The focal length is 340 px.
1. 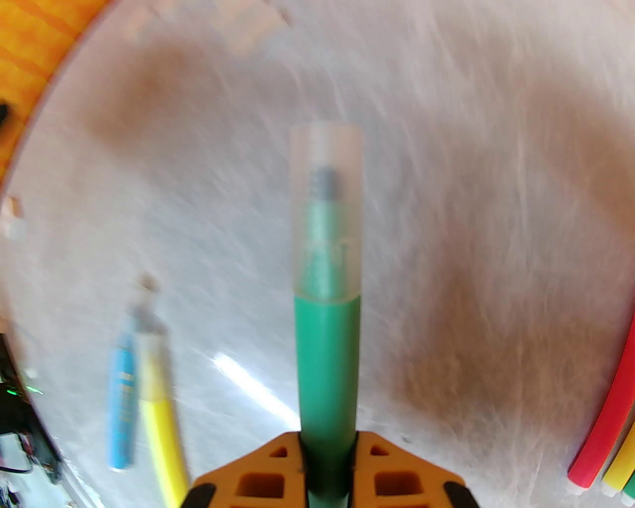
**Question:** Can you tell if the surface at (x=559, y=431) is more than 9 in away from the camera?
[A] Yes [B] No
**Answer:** B

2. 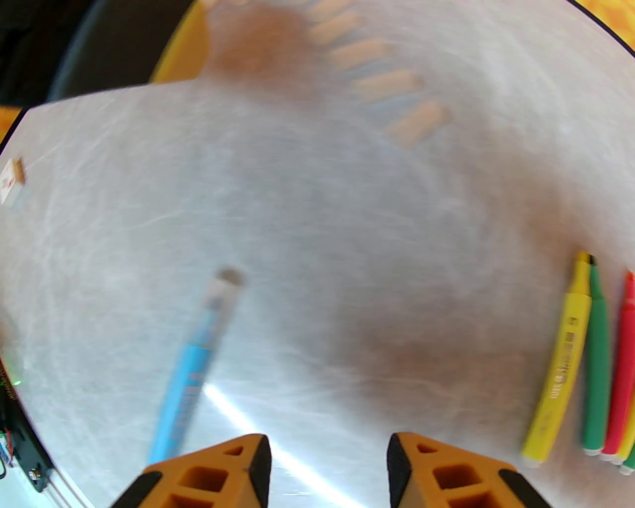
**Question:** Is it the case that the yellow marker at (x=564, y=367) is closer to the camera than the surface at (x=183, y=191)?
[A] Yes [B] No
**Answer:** A

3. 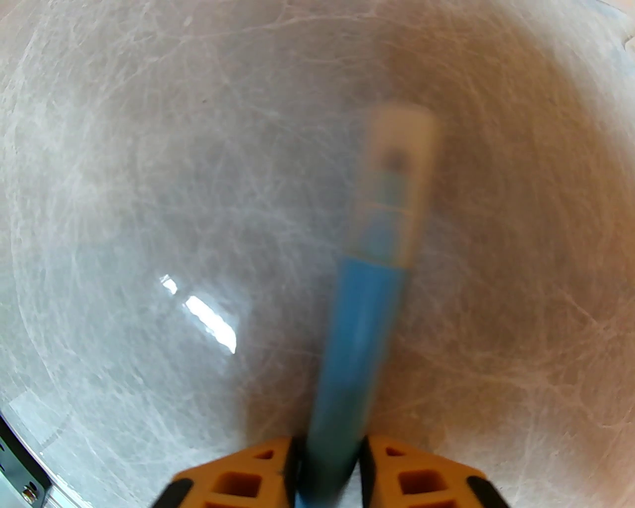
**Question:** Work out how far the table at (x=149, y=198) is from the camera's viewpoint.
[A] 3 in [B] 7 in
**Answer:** A

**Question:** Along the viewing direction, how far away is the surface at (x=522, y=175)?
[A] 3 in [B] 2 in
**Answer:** A

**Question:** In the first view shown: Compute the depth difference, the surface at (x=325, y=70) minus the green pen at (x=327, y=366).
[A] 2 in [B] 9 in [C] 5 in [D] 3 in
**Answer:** D

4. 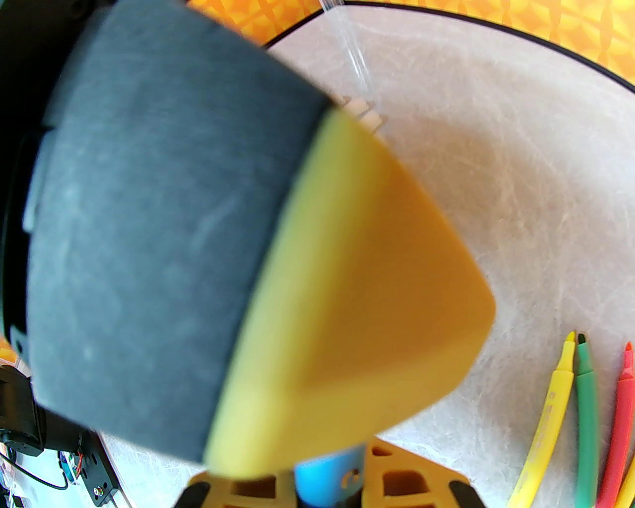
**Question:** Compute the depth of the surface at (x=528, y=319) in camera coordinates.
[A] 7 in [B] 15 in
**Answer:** A

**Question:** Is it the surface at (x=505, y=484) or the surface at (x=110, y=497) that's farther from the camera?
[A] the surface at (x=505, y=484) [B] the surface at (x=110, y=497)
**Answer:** B

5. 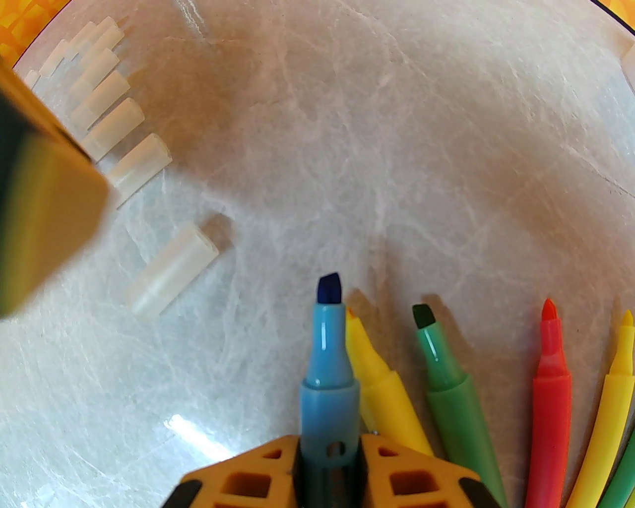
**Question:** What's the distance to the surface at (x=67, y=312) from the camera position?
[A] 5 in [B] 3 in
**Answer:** A

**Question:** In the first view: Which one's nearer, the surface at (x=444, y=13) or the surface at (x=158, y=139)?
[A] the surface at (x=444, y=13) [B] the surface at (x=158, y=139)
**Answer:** A

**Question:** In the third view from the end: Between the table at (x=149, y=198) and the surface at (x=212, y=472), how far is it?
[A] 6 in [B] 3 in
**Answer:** B

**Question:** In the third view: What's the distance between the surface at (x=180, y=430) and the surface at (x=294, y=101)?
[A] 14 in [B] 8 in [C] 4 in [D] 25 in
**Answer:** C

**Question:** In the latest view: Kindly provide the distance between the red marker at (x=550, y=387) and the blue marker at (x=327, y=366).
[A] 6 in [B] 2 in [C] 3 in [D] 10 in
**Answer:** C

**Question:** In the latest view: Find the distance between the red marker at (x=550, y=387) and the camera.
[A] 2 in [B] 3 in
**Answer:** B

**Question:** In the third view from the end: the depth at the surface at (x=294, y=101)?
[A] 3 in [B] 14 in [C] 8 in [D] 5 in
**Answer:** A

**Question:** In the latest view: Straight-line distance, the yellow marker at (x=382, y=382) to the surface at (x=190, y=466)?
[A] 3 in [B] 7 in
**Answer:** A

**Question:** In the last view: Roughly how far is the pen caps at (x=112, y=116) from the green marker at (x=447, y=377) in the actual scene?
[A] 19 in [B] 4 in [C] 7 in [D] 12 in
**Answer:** C

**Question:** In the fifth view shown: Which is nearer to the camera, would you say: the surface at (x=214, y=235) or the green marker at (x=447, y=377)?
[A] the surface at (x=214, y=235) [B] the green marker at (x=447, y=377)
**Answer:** B

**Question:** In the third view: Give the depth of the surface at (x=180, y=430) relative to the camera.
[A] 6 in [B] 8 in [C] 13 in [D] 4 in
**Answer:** D

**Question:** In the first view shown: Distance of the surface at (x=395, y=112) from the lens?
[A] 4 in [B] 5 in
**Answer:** B

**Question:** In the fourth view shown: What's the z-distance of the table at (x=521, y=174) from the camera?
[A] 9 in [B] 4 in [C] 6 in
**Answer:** A

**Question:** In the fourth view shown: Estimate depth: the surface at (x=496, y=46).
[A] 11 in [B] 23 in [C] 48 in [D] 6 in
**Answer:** A

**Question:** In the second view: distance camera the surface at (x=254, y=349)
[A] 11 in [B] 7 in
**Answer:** B

